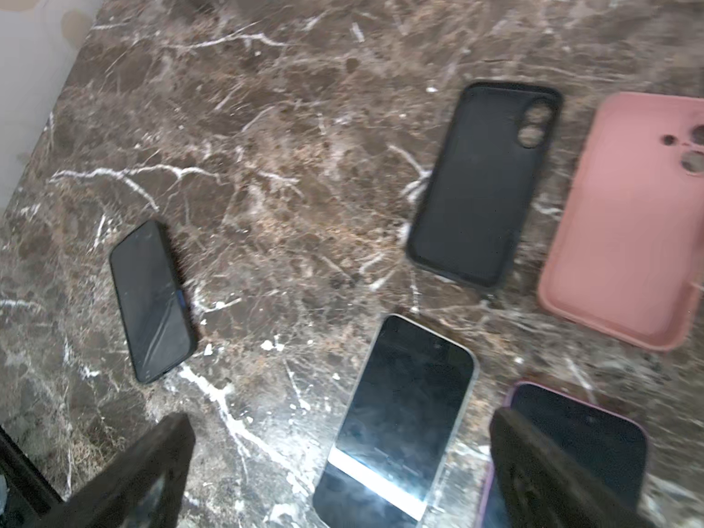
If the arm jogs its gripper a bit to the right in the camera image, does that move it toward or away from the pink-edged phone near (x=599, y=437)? Toward.
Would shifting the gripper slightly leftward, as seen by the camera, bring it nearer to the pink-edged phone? No.
